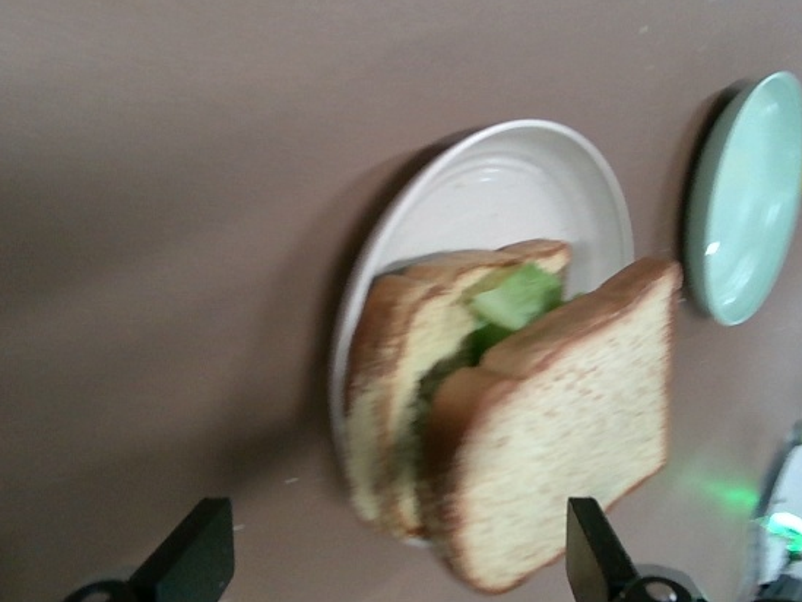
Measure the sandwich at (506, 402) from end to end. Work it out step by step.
Real size ≈ 14.9 cm
Opposite edges: (491, 592), (520, 243)
Apparent size = √((520 − 491)² + (592 − 243)²) = 350 px
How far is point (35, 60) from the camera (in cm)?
14.1
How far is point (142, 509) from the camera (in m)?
0.18
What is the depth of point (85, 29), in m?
0.15
